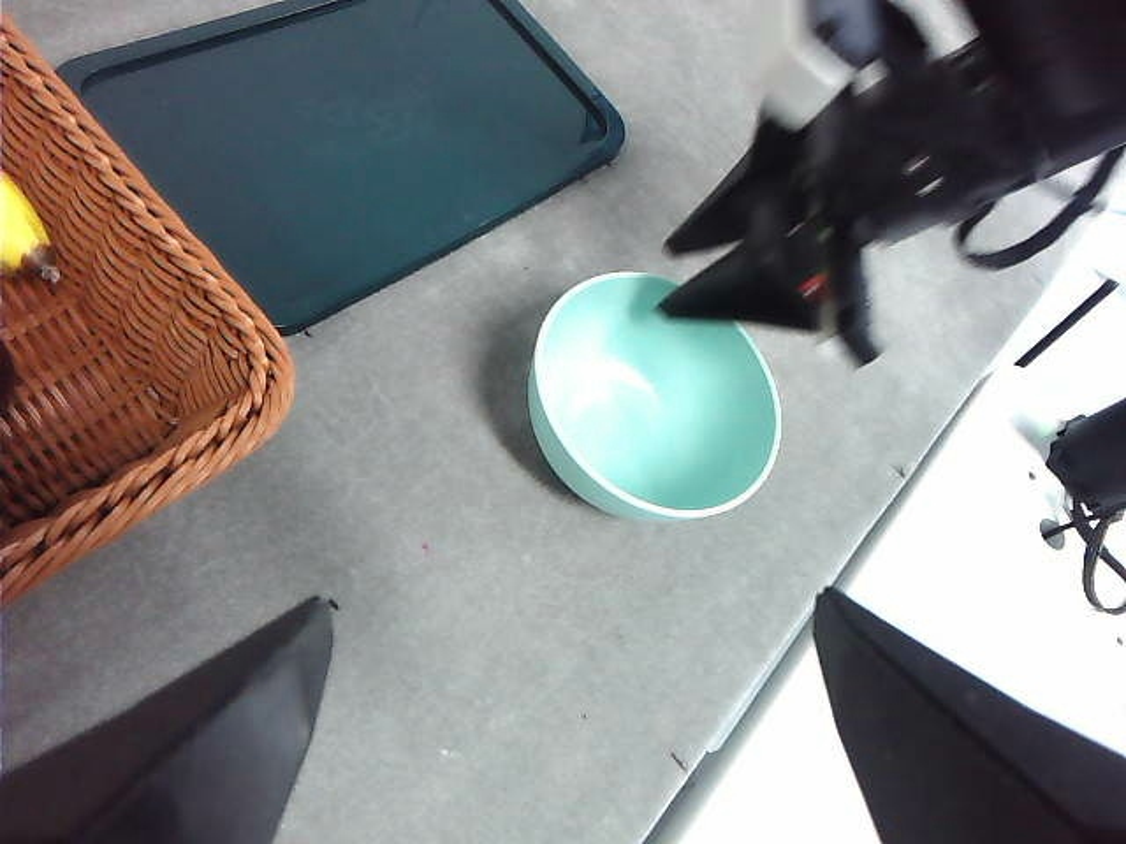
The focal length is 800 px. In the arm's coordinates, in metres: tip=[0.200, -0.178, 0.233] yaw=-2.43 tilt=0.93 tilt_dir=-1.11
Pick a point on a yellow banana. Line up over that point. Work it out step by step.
Yellow banana: at (25, 245)
Going straight down, the gripper lands at: (399, 778)
Error right in the picture ≈ -0.157 m
Error up in the picture ≈ 0.162 m
Picture right, in the arm's axes = (cos(yaw), sin(yaw)) = (cos(-2.43), sin(-2.43)) = (-0.757, -0.653)
Picture up, in the arm's axes = (-sin(yaw), cos(yaw)) = (0.653, -0.757)
Move = error right × picture right + error up × picture up = -0.157 × (-0.757, -0.653) + 0.162 × (0.653, -0.757) = (0.225, -0.020) m
Goal = tip + move = (0.200, -0.178) + (0.225, -0.020) = (0.425, -0.198) m
Length of the move = √(0.225² + (-0.020)²) = 0.226 m
Lined up already (within 0.02 m)? 0.226 ≥ 0.02, so no
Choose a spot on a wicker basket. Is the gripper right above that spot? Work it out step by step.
Wicker basket: at (153, 370)
Going straight down, the gripper lands at: (399, 778)
Error right in the picture ≈ -0.113 m
Error up in the picture ≈ 0.140 m
Picture right, in the arm's axes = (cos(yaw), sin(yaw)) = (cos(-2.43), sin(-2.43)) = (-0.757, -0.653)
Picture up, in the arm's axes = (-sin(yaw), cos(yaw)) = (0.653, -0.757)
Move = error right × picture right + error up × picture up = -0.113 × (-0.757, -0.653) + 0.140 × (0.653, -0.757) = (0.177, -0.032) m
Goal = tip + move = (0.200, -0.178) + (0.177, -0.032) = (0.377, -0.210) m
Length of the move = √(0.177² + (-0.032)²) = 0.180 m
Lined up (within 0.02 m)? 0.180 ≥ 0.02, so no
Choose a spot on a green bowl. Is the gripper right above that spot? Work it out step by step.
Green bowl: at (655, 405)
Going straight down, the gripper lands at: (399, 778)
Error right in the picture ≈ 0.113 m
Error up in the picture ≈ 0.184 m
Picture right, in the arm's axes = (cos(yaw), sin(yaw)) = (cos(-2.43), sin(-2.43)) = (-0.757, -0.653)
Picture up, in the arm's axes = (-sin(yaw), cos(yaw)) = (0.653, -0.757)
Move = error right × picture right + error up × picture up = 0.113 × (-0.757, -0.653) + 0.184 × (0.653, -0.757) = (0.035, -0.213) m
Goal = tip + move = (0.200, -0.178) + (0.035, -0.213) = (0.235, -0.391) m
Length of the move = √(0.035² + (-0.213)²) = 0.216 m
Lined up (within 0.02 m)? 0.216 ≥ 0.02, so no
